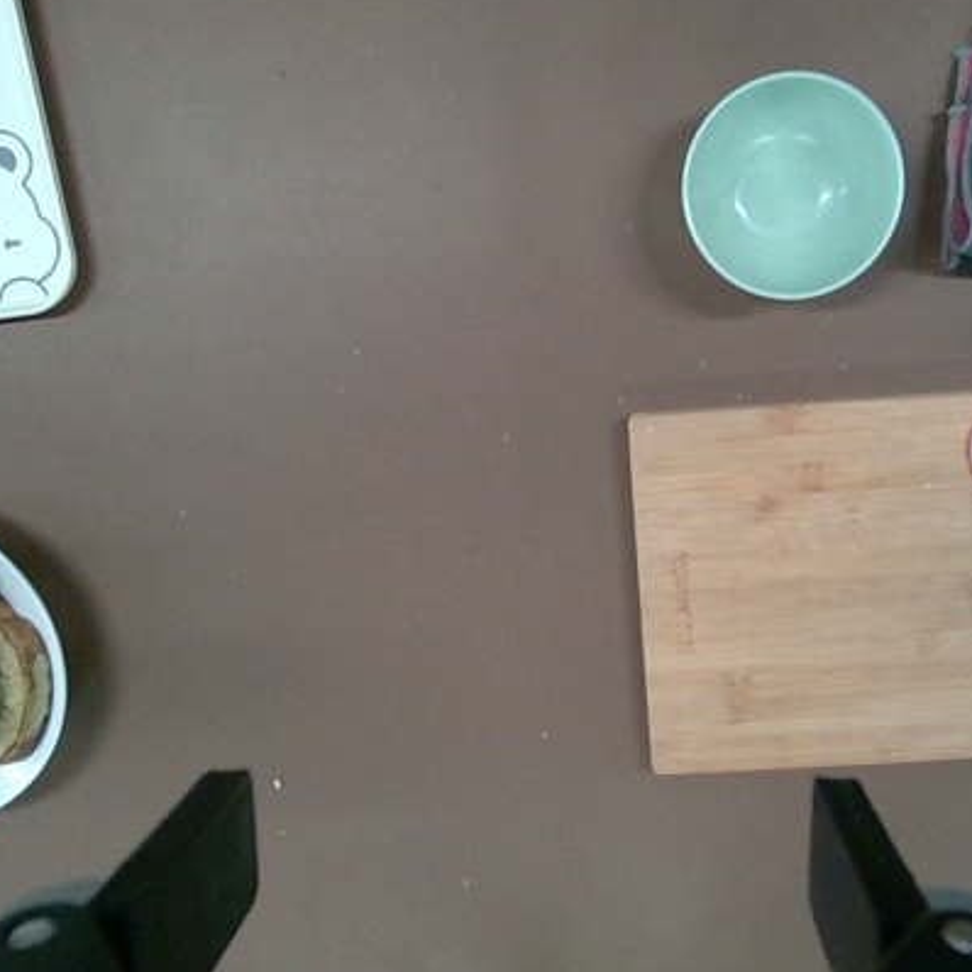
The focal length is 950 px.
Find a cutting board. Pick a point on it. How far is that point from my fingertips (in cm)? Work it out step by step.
Where the fingertips would meet: pixel (542, 800), depth: about 16.4 cm
Cutting board: pixel (829, 567), depth: about 59.0 cm
Forward = object depth - fingertip depth = 59.0 - 16.4 = 42.6 cm
Right of the fingertips: about 15.1 cm
Down from the fingertips: about 1.0 cm
Total distance = sqrt(forward^2 + right^2 + down^2) = sqrt(42.6^2 + 15.1^2 + 1.0^2) = 45.2 cm
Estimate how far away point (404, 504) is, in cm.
60.7
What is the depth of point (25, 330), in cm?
59.6
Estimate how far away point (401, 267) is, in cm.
58.0
